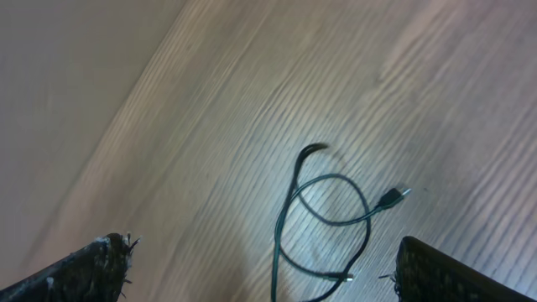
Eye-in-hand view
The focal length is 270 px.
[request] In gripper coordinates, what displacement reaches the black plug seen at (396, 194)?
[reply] Right by 16.0 cm, down by 11.9 cm, forward by 21.3 cm
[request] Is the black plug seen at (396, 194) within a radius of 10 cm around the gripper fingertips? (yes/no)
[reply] No
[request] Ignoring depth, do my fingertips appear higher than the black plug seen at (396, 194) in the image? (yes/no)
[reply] No
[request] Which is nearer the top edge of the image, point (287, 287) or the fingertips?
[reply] The fingertips
